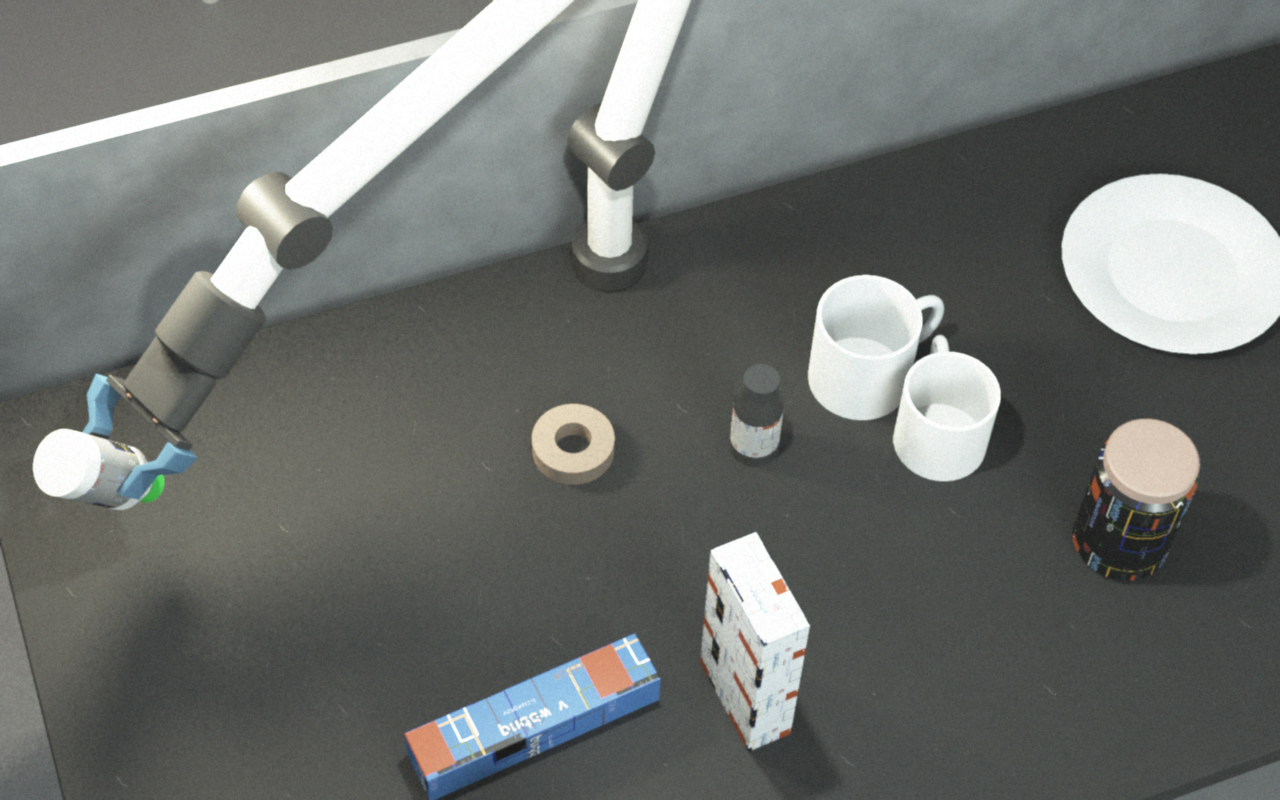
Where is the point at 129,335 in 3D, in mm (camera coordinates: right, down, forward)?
(-450, -57, 1906)

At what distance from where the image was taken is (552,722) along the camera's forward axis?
1.683m

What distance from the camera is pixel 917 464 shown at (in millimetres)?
1856

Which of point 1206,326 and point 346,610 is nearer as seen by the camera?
point 346,610

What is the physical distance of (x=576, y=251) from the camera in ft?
6.419

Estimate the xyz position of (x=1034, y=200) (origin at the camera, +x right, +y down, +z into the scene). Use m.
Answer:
(0.373, -0.189, 2.046)

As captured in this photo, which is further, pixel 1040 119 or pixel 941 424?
pixel 1040 119

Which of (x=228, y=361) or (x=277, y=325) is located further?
(x=277, y=325)

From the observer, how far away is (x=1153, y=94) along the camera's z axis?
6.977ft

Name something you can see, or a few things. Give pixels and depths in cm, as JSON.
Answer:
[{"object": "bottle", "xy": [757, 417], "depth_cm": 180.8}]

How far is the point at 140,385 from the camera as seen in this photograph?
1686 mm

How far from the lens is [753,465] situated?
6.122ft

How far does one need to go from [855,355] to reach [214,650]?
58.3cm

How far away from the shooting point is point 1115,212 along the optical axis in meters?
2.026

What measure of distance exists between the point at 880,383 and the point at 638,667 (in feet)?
1.110

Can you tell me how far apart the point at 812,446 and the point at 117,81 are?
1.473m

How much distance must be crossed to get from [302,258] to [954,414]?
59.5 cm

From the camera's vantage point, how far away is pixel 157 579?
179.2cm
